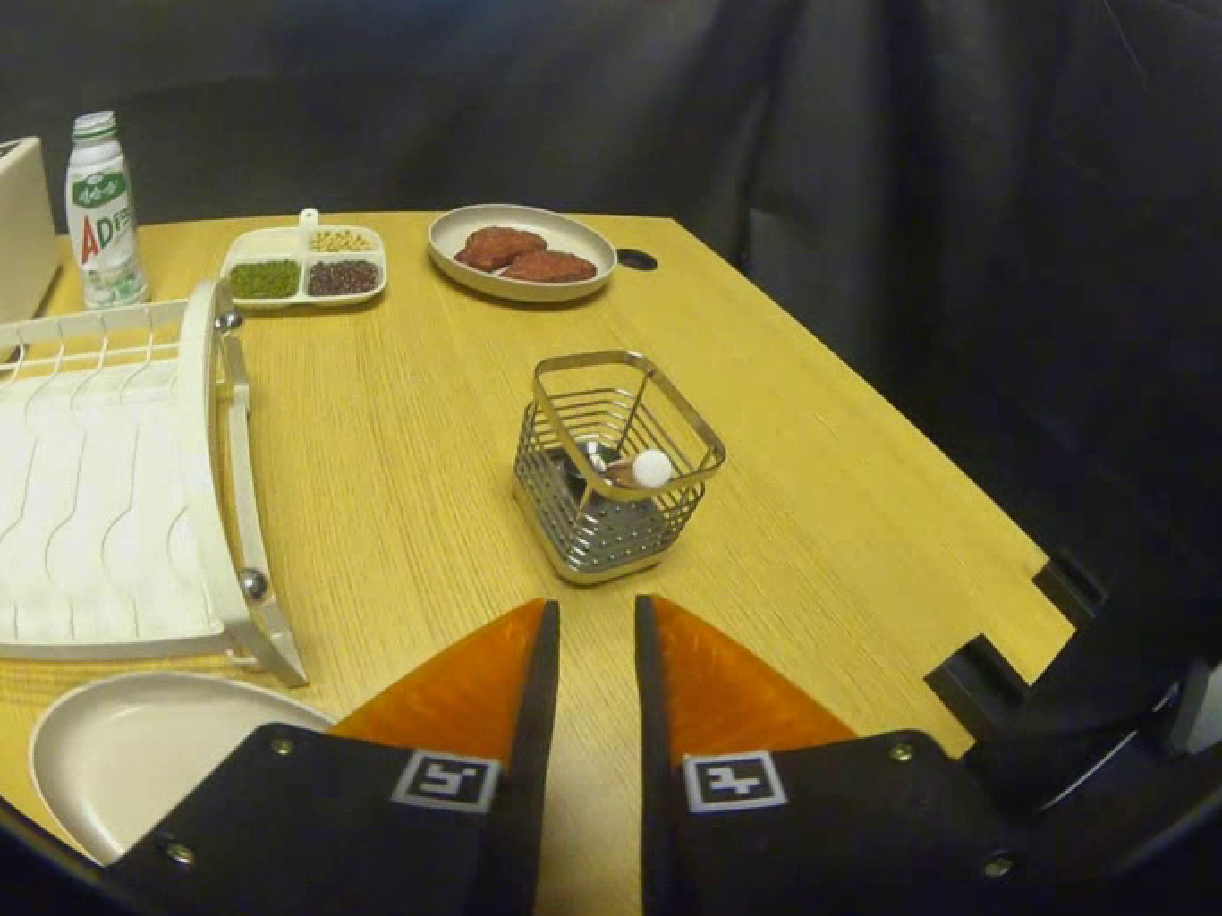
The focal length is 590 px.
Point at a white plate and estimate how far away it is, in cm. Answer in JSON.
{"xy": [569, 235], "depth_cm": 59.6}
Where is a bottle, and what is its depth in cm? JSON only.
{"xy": [117, 285], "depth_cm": 31.2}
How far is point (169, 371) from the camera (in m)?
0.30
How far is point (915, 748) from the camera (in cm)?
6.4
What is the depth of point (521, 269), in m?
0.51
